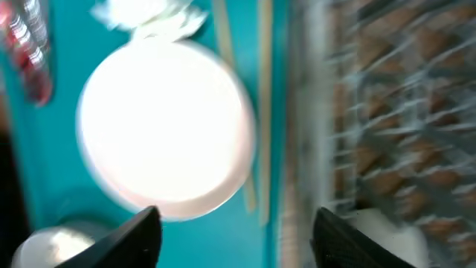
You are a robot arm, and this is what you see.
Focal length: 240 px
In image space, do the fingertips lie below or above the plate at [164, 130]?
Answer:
below
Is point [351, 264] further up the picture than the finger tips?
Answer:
no
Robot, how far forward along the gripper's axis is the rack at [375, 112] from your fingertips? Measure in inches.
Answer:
5.7 in
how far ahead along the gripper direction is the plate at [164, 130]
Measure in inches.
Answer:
6.6 in
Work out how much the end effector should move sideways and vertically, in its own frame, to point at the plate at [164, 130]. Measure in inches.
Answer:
left 3.1 in; down 1.4 in
